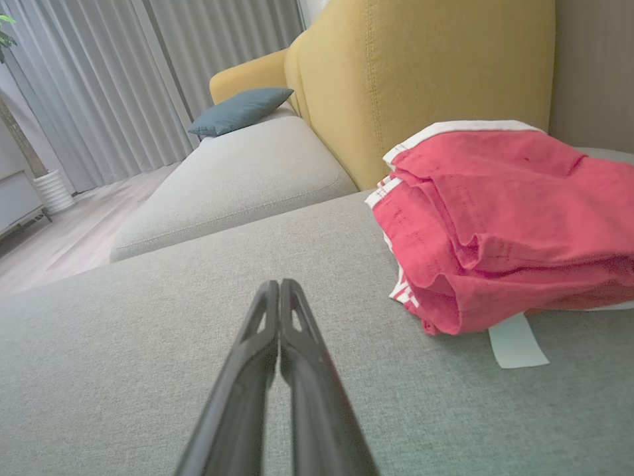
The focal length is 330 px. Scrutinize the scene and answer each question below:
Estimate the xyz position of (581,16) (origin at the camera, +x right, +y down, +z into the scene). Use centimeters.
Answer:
(37.5, -31.3, 51.1)

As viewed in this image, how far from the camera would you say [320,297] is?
261mm

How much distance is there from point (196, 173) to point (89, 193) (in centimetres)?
337.3

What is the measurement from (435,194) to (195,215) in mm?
545

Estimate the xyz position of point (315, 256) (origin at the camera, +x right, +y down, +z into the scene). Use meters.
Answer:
(-0.002, 0.018, 0.318)

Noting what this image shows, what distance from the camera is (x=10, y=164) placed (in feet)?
8.821

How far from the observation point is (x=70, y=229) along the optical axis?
2.251 m

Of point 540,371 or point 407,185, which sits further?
point 407,185

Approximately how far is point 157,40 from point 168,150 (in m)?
1.060

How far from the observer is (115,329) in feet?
0.930

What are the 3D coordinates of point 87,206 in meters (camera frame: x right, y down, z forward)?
(-2.153, -0.307, 2.856)

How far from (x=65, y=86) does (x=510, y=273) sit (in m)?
4.408

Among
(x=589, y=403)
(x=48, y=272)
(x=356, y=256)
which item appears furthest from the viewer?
(x=48, y=272)

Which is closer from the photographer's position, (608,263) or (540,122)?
(608,263)

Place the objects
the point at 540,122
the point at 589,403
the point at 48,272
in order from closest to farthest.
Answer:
the point at 589,403 → the point at 540,122 → the point at 48,272

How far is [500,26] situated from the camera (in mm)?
508

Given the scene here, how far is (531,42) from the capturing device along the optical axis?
52.5cm

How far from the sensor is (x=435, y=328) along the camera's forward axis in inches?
8.05

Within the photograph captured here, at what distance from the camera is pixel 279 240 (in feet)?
1.211

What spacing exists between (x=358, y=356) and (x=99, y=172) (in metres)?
4.370

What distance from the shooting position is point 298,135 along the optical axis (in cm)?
104.0

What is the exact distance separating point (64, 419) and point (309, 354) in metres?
0.248

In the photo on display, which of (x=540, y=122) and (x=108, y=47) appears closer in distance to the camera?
(x=540, y=122)
